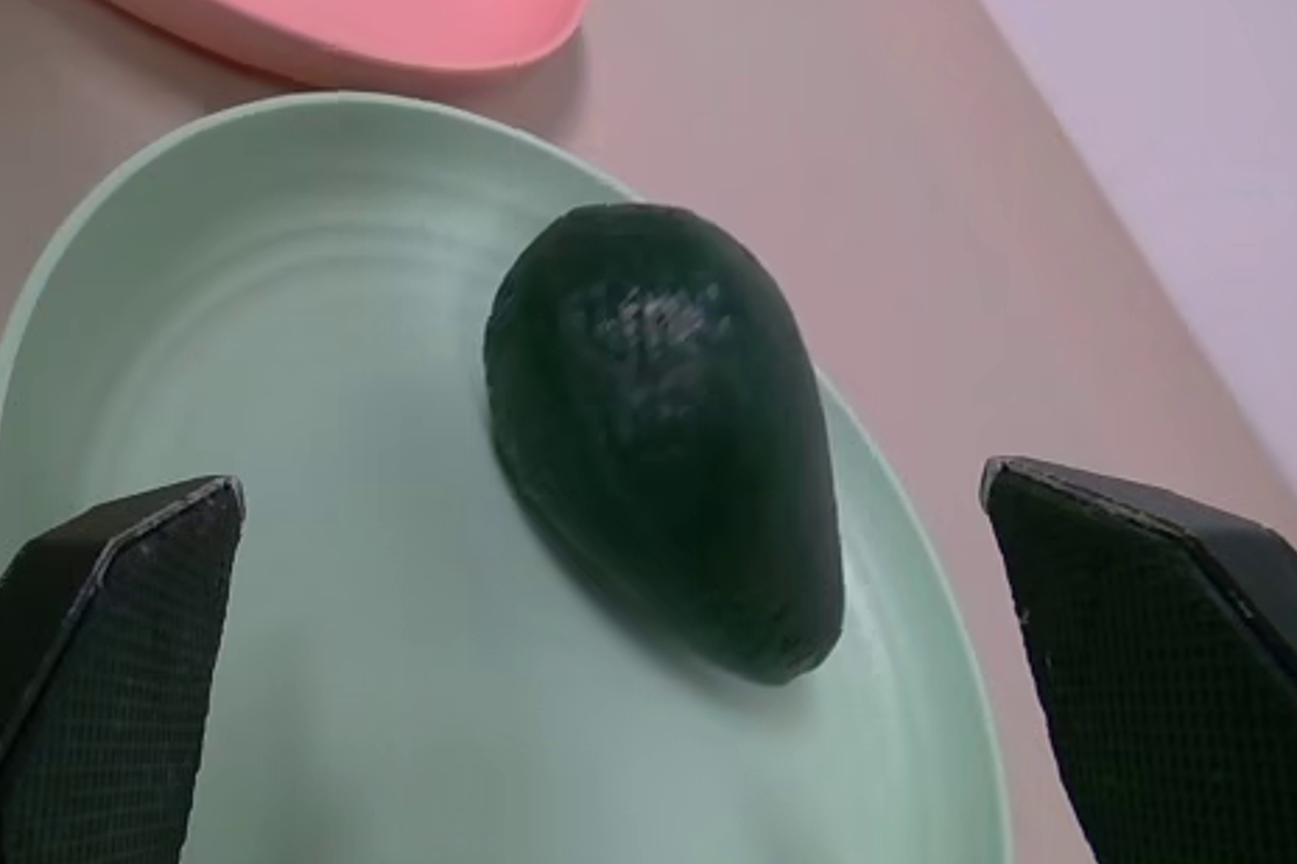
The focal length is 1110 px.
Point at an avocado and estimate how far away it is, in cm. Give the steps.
Location: (649, 378)
Endpoints: (626, 204), (690, 650)
Apparent span = sqrt((690 - 626)^2 + (650 - 204)^2) = 451 px
Real span ≈ 7.5 cm
Distance = focal length * real span / apparent span = 1110 * 7.5 / 451 = 18.5 cm
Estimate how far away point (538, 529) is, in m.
0.20
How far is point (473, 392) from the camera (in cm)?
20.6
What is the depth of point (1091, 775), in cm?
8.8
